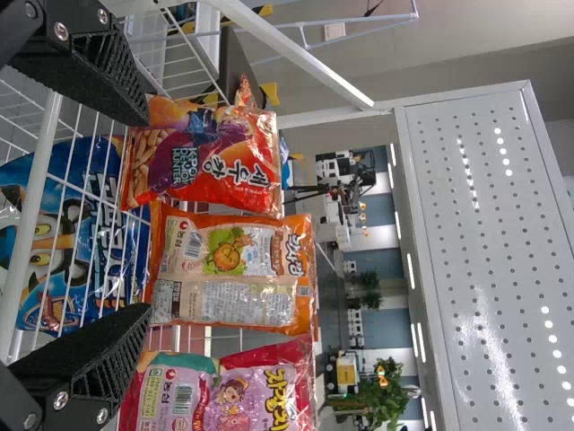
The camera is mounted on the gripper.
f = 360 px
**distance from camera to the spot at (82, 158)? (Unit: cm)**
It's 45.8 cm away.

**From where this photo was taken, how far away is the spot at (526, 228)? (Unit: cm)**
Depth: 43.5 cm.

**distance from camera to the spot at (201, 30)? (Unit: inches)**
I'd estimate 73.9 in.

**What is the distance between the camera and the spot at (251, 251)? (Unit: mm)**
The camera is 442 mm from the spot at (251, 251).

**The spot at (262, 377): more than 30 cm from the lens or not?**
Yes.

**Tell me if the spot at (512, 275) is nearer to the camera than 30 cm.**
No.

